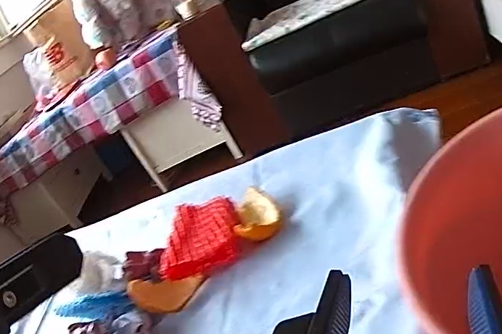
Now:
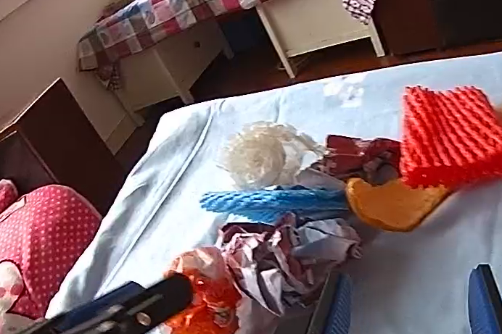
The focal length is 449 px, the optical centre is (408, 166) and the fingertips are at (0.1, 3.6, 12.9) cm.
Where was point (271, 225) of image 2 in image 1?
[96, 321]
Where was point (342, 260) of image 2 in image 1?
out of view
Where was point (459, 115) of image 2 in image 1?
[204, 221]
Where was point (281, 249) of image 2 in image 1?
out of view
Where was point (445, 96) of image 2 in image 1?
[200, 208]
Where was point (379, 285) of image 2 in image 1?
out of view
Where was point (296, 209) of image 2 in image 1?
[107, 307]
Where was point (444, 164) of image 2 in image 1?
[185, 261]
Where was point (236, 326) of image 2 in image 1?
out of view
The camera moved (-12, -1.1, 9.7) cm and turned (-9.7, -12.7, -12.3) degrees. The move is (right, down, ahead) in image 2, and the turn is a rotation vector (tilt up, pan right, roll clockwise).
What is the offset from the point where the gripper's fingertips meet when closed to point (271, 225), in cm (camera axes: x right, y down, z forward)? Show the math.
Match in image 1: (96, 321)
Lens distortion: too large to triangulate
Estimated depth: about 24.8 cm
Right of the camera: about -7.9 cm
Down from the camera: about 3.4 cm
From the fingertips = (right, down, depth) - fingertips = (-7.9, 3.4, 24.8) - (0.1, 3.6, 12.9) = (-8.0, -0.2, 11.9) cm
If I closed now, would that point be between the fingertips? no
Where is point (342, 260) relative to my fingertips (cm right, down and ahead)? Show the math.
Match in image 1: out of view, so can't triangulate
Estimated depth: about 23.0 cm
Right of the camera = (x - centre x) * depth / focal length = (342 - 408) * 23.0 / 449 = -3.4 cm
Down from the camera = (y - centre y) * depth / focal length = (260 - 166) * 23.0 / 449 = 4.8 cm
From the fingertips = (right, down, depth) - fingertips = (-3.4, 4.8, 23.0) - (0.1, 3.6, 12.9) = (-3.5, 1.2, 10.1) cm
If I closed now, would that point be between the fingertips? no
